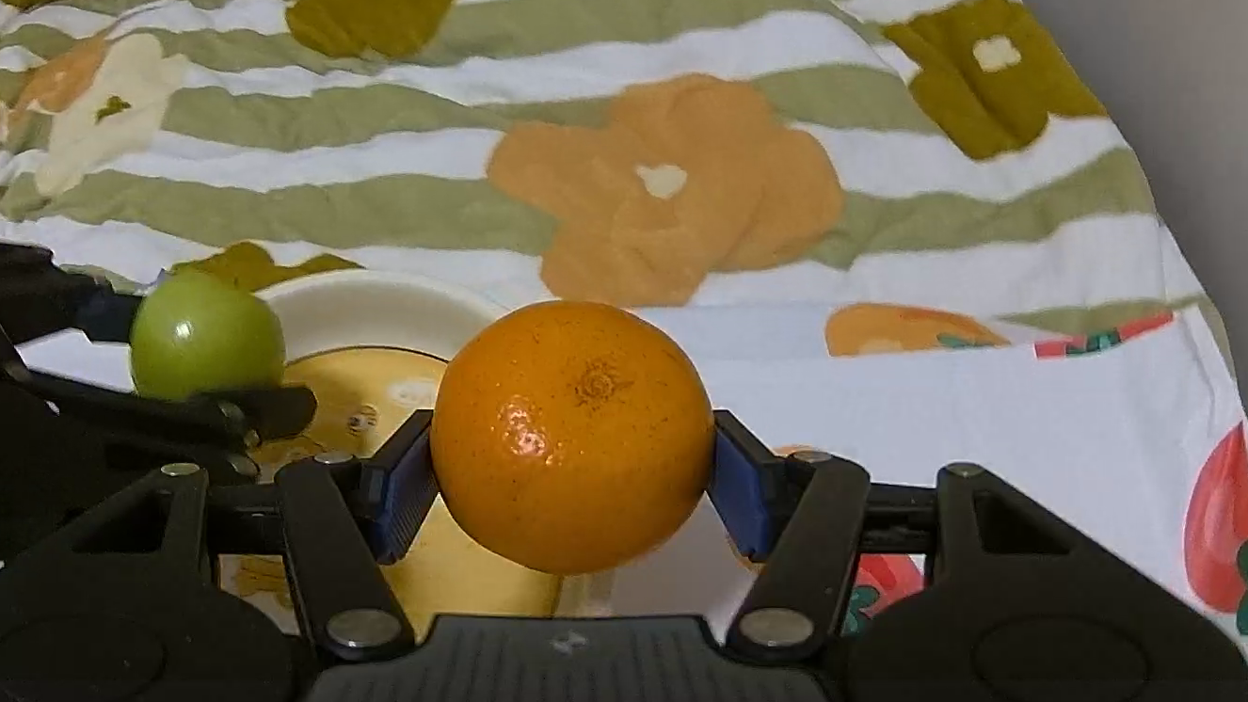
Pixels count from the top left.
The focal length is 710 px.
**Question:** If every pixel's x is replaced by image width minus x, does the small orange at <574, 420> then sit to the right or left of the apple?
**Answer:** left

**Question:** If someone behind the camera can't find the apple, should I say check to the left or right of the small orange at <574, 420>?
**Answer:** left

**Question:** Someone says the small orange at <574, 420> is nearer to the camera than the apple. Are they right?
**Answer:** yes

